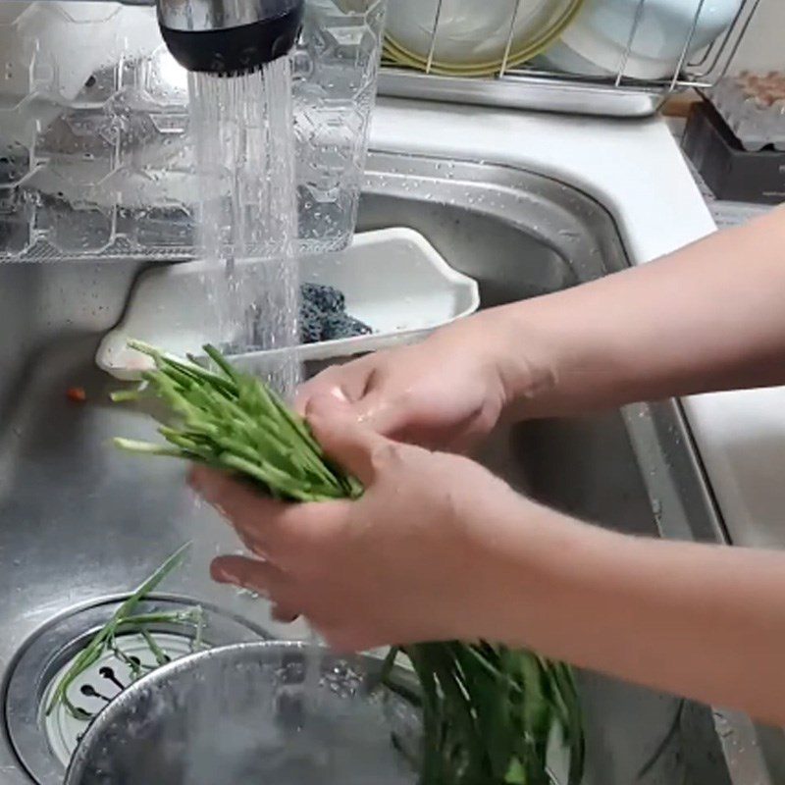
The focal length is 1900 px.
Q1. For my depth test, please say which of the drain strainer @ (103, 686) and pixel (677, 617) is the farther object.
A1. drain strainer @ (103, 686)

Q2. For my depth test, please say which of the white serving tray @ (361, 272) and pixel (497, 354) is the farther object.
A2. white serving tray @ (361, 272)

Q3. For my depth test, please say which of pixel (549, 352) and the chive leaf in sink @ (127, 626) is the farther object.
A3. chive leaf in sink @ (127, 626)

